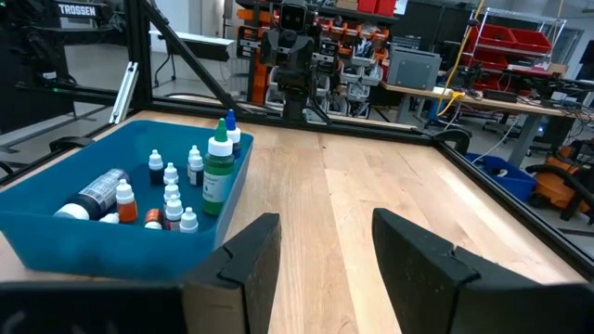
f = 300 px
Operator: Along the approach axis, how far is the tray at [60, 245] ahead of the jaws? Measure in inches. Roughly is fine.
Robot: 4 inches
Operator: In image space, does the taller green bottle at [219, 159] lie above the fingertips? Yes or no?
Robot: yes
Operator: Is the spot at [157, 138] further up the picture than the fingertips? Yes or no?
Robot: yes
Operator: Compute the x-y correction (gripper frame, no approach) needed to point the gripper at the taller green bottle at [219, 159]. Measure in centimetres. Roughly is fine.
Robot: left 10 centimetres; down 5 centimetres
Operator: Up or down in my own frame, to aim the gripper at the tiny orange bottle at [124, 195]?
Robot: down
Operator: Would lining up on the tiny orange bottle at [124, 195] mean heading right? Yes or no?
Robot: no
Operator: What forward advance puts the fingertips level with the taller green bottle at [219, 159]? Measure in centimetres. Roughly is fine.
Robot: 23 centimetres
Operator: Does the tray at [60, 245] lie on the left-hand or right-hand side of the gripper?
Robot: left
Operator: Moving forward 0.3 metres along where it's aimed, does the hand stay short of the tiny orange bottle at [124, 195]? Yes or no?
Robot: no
